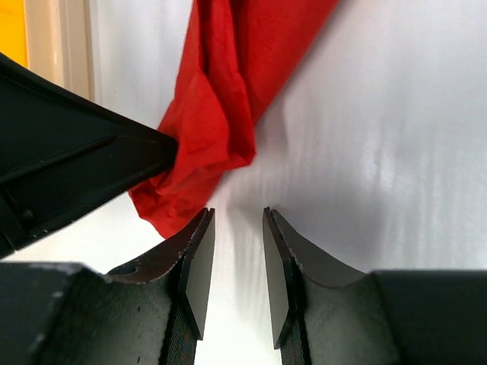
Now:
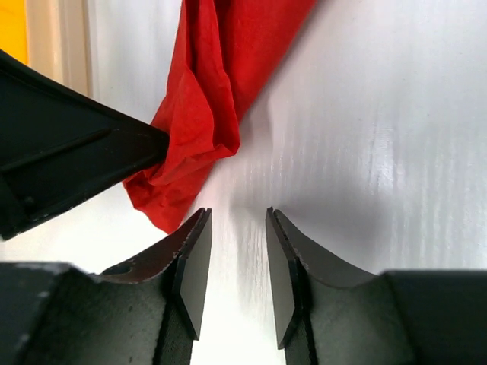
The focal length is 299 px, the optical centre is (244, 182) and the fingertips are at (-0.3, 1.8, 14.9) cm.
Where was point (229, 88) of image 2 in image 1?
[244, 93]
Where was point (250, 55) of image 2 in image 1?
[267, 57]
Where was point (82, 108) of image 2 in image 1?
[85, 113]
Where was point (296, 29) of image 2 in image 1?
[317, 29]
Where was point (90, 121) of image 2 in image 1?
[94, 127]
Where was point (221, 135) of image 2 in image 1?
[236, 143]
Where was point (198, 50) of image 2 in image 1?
[211, 51]
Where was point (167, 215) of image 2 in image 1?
[175, 225]
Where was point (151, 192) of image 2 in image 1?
[158, 200]
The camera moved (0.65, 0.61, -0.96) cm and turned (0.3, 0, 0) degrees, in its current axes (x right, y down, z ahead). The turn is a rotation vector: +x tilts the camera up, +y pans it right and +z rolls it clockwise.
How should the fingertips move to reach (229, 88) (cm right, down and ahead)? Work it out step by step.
In image 1: (244, 93)
Lens distortion: small
Corrected for the turn = (244, 93) rotated by (-0.3, 0, 0) degrees = (244, 95)
Shift in x = 244 - 229 = 15 px
Pixels from centre = 244 - 244 = 0 px
Depth = (focal length * move right - pixels from centre * move ahead) / shift = (299 * 0.65 - 0 * (-0.96)) / 15 = (194.35 - 0) / 15 = 194.35 / 15 = 13.0 cm
Right of the camera = (x - centre x) * depth / focal length = (229 - 244) * 13.0 / 299 = -0.7 cm
Down from the camera = (y - centre y) * depth / focal length = (88 - 182) * 13.0 / 299 = -4.1 cm
Offset = (right, down, depth) - fingertips = (-0.7, -4.1, 13.0) - (-0.3, 1.8, 14.9) = (-0.4, -5.9, -1.9) cm
Between the fingers? no
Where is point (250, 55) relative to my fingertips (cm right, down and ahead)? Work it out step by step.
In image 1: (267, 57)
Lens distortion: small
Corrected for the turn = (267, 57) rotated by (-0.3, 0, 0) degrees = (267, 59)
Shift in x = 267 - 250 = 17 px
Pixels from centre = 267 - 244 = 23 px
Depth = (focal length * move right - pixels from centre * move ahead) / shift = (299 * 0.65 - 23 * (-0.96)) / 17 = (194.35 - (-22.08)) / 17 = 216.43 / 17 = 12.7 cm
Right of the camera = (x - centre x) * depth / focal length = (250 - 244) * 12.7 / 299 = 0.3 cm
Down from the camera = (y - centre y) * depth / focal length = (55 - 182) * 12.7 / 299 = -5.4 cm
Offset = (right, down, depth) - fingertips = (0.3, -5.4, 12.7) - (-0.3, 1.8, 14.9) = (0.6, -7.2, -2.2) cm
Between the fingers? no
